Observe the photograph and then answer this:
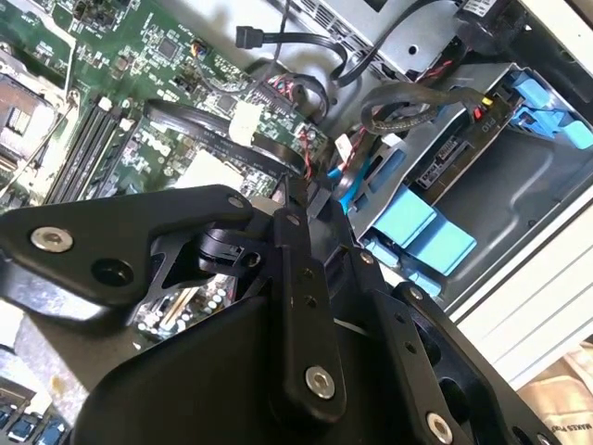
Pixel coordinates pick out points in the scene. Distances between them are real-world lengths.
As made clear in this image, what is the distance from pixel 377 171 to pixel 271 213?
13.0 centimetres

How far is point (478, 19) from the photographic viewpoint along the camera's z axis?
170mm

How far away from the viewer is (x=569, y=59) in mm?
164

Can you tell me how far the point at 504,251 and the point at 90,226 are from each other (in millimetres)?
201

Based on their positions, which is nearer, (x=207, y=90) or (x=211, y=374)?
(x=211, y=374)

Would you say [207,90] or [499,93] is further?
[207,90]

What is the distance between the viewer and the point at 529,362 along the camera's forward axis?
1.424ft

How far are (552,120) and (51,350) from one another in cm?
22.6

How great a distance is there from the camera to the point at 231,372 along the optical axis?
0.07 m

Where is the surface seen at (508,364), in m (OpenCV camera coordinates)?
(0.255, 0.171, 0.434)

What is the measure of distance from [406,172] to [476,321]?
11.52 inches

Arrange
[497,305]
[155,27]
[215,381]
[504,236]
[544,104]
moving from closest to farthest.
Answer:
1. [215,381]
2. [544,104]
3. [504,236]
4. [155,27]
5. [497,305]

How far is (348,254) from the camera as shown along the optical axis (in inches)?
4.79

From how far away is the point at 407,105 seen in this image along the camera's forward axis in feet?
0.75

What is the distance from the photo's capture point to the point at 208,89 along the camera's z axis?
0.963 ft

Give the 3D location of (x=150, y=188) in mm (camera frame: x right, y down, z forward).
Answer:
(-129, -29, 325)

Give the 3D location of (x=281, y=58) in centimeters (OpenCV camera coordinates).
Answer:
(-1.1, -13.2, 29.5)

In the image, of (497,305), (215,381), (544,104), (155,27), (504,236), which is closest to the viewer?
(215,381)

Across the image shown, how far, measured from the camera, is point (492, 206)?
229 mm

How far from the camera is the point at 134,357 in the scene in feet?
0.20

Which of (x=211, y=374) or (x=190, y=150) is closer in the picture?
(x=211, y=374)

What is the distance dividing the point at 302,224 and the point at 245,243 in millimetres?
20

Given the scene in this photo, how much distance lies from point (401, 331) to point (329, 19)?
0.691ft
